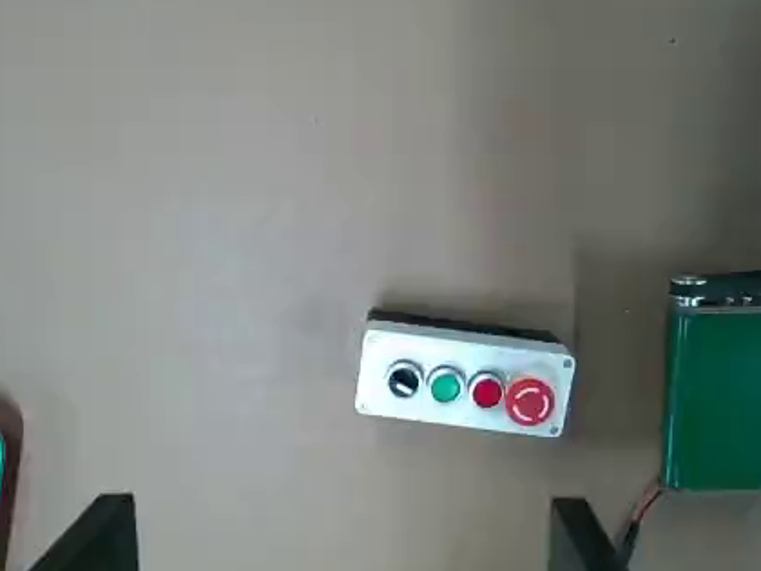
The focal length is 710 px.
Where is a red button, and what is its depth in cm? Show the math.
Location: (529, 396)
Opposite edges: (529, 377), (529, 425)
Size in pixels = 425 - 377 = 48 px
Physical size ~ 3.7 cm
Depth = focal length * physical size / size in pixels = 710 * 3.7 / 48 = 54.7 cm
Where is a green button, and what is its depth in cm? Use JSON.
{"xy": [444, 387], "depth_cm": 55.5}
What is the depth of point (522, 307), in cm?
62.0
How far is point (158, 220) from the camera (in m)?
0.606
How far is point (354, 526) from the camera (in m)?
0.664
